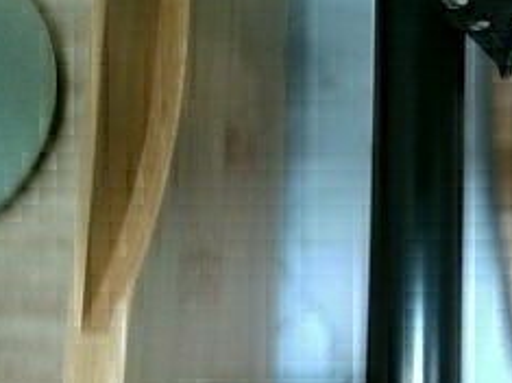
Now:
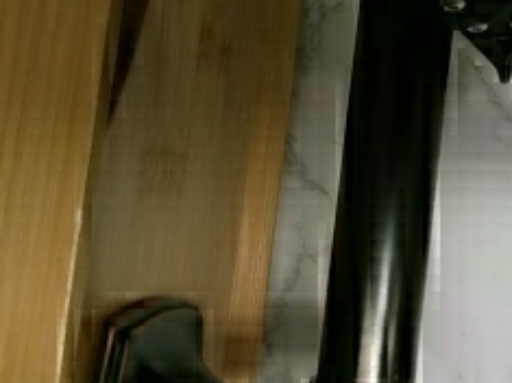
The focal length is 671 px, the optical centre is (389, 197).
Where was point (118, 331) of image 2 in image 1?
on the gripper
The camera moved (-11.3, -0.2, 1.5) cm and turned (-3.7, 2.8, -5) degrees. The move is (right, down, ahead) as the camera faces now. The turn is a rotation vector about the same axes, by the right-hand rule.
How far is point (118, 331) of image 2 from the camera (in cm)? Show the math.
Match in image 1: it moves with the camera, so can't triangulate
Depth by eye ≈ 12.1 cm
